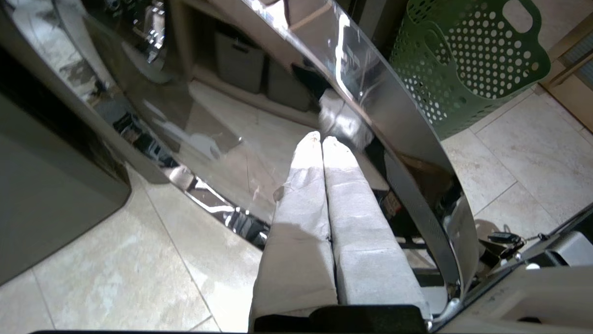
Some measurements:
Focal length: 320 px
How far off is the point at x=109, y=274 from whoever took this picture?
85.0 cm
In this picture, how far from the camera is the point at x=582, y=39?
99.7 cm
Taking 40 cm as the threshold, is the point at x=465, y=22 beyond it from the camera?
yes
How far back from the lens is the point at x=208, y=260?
87.7 cm
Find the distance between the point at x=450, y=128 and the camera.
94.9 cm
